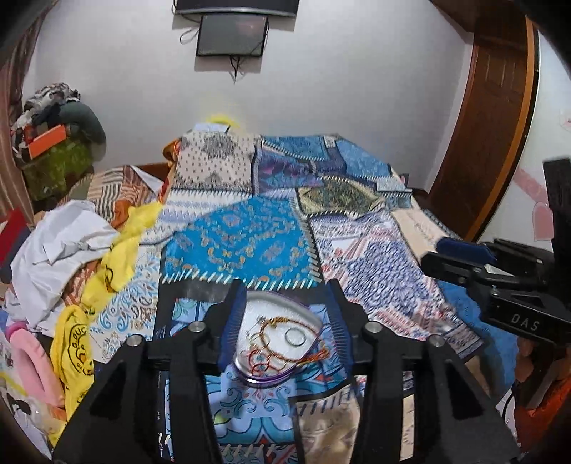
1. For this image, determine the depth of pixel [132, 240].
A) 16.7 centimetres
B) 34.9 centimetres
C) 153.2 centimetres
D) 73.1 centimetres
B) 34.9 centimetres
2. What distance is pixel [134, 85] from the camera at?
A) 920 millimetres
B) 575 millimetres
A) 920 millimetres
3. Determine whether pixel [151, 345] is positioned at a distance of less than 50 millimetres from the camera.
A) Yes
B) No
B) No
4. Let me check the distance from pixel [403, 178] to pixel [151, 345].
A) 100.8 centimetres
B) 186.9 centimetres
B) 186.9 centimetres
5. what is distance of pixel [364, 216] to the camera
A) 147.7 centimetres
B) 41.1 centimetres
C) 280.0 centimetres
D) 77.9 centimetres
B) 41.1 centimetres
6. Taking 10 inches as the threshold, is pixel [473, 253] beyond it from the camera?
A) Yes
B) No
B) No
